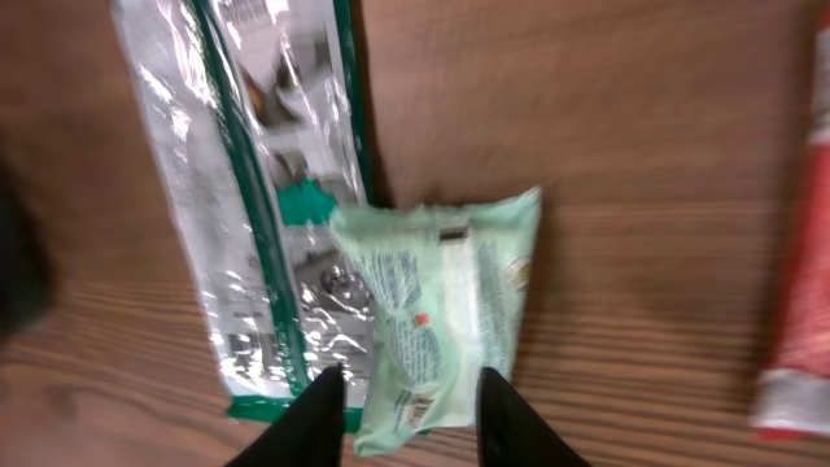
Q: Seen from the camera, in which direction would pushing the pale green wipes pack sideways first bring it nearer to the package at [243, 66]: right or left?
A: left
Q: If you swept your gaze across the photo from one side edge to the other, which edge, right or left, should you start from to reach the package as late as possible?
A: right
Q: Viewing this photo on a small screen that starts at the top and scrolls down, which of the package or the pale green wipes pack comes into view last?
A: the pale green wipes pack
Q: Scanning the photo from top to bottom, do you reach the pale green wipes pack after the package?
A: yes
